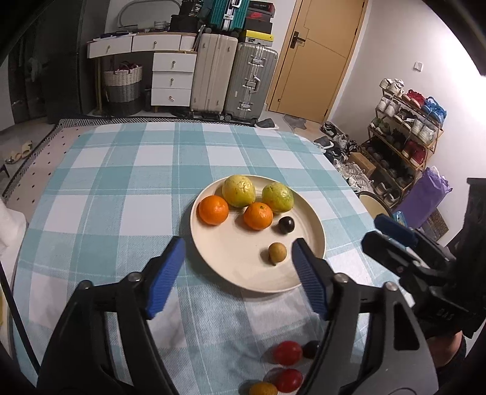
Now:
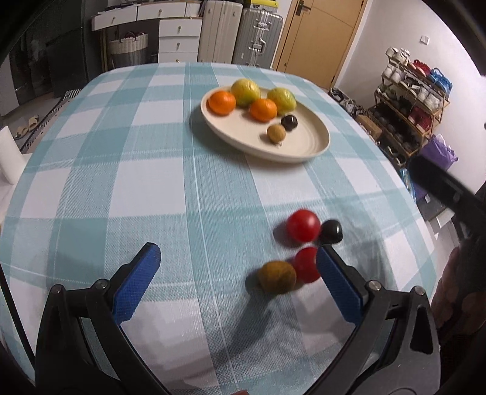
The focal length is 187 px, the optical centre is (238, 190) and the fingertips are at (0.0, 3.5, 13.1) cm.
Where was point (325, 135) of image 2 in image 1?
[320, 237]
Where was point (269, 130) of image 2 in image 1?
[269, 249]
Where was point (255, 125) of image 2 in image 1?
[250, 236]
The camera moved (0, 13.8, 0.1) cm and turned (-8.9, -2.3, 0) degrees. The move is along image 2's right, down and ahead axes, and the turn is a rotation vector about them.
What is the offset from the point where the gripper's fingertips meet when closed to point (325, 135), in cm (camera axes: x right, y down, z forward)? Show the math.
Same point in image 1: (320, 237)
Lens distortion: too large to triangulate
Depth by eye ≈ 30.0 cm
Right of the camera ≈ 15.5 cm
Down from the camera ≈ -10.0 cm
From the fingertips = (right, down, depth) − fingertips = (15.5, -10.0, 30.0) − (0.0, 3.5, 13.1) = (15.5, -13.5, 16.9) cm
Is that point where the fingertips would close? no
